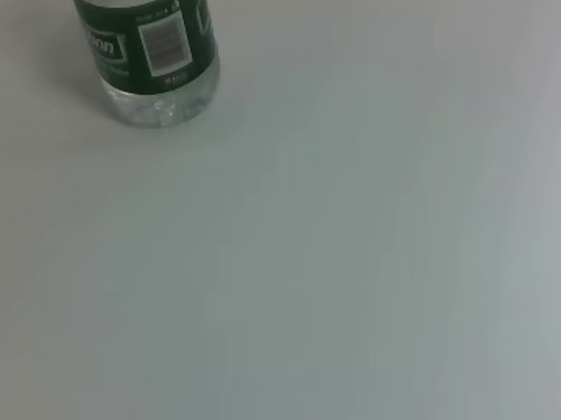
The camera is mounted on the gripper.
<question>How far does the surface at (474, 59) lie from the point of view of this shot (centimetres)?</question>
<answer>About 46.2 centimetres from the camera.</answer>
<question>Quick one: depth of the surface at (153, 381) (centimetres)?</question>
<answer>Depth: 36.2 centimetres.</answer>
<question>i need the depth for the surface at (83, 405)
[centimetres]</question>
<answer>About 35.8 centimetres from the camera.</answer>
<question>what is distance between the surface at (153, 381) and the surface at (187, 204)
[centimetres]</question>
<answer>Straight line: 9.0 centimetres.</answer>
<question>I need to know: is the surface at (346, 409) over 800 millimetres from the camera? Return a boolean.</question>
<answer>false</answer>
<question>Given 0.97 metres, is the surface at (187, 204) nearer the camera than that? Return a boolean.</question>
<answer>true</answer>
